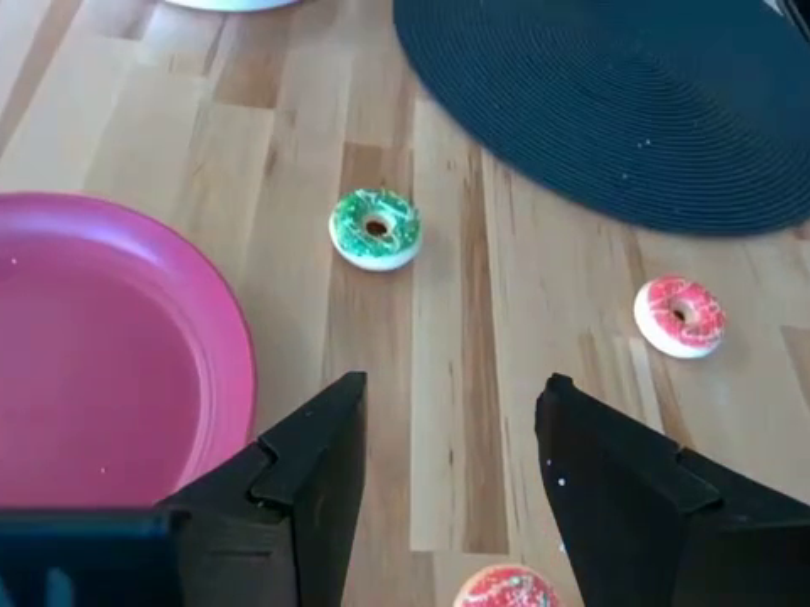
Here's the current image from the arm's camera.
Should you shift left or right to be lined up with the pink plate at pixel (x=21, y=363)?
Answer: left
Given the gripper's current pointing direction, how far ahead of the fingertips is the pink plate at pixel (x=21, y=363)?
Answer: roughly 11.5 cm
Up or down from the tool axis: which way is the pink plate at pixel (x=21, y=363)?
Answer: down
